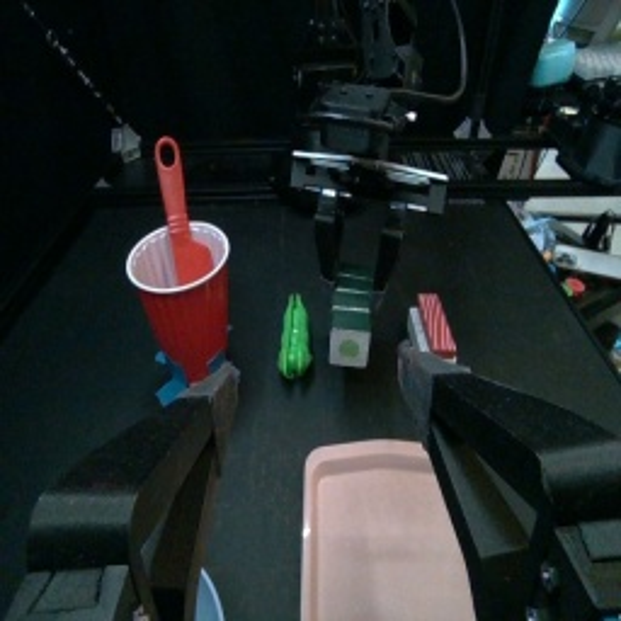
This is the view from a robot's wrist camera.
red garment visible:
false
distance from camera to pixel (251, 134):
902 millimetres
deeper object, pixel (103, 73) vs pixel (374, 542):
pixel (103, 73)
